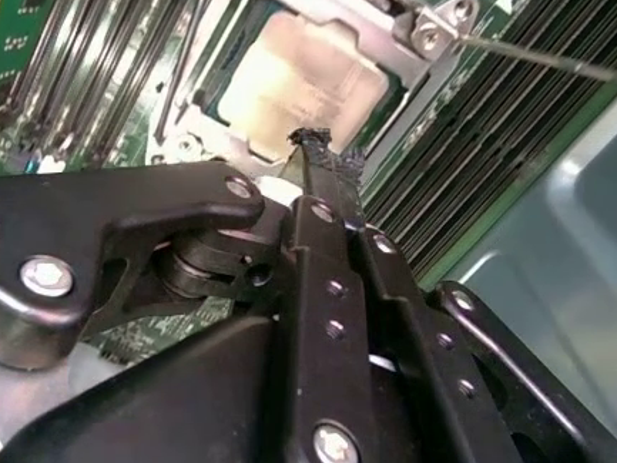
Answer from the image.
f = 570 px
the cpu at (297, 90) z distance from camera	174 mm
pixel (183, 309) minus pixel (44, 212) depth	32 mm
the thin locking lever at (532, 56) depth	180 mm
